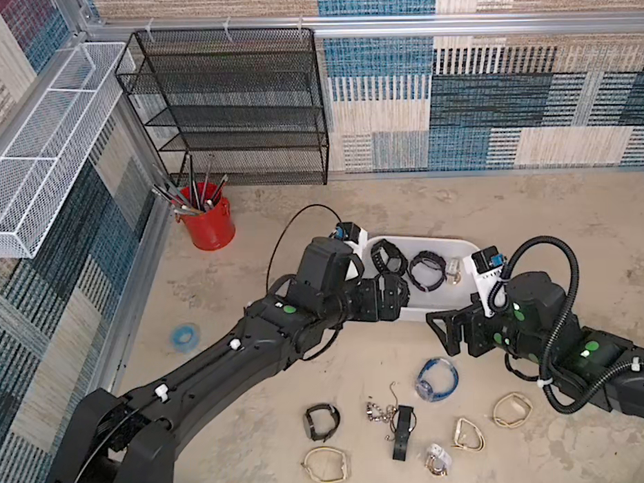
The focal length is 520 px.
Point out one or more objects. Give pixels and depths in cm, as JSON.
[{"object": "small silver face watch", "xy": [438, 463], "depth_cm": 79.2}, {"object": "silver chain pocket watch", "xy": [374, 412], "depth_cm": 87.7}, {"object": "black leather strap watch", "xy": [404, 423], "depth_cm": 86.9}, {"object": "translucent blue plastic watch", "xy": [437, 379], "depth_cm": 92.0}, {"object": "pens in red cup", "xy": [196, 203], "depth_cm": 107.0}, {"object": "red metal pen cup", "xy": [212, 228], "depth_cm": 110.2}]
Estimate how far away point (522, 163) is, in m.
1.270
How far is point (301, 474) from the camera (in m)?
0.818
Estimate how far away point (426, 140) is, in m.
1.206
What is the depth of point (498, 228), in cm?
114.8
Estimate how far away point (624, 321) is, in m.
0.992
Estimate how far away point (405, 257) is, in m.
1.045
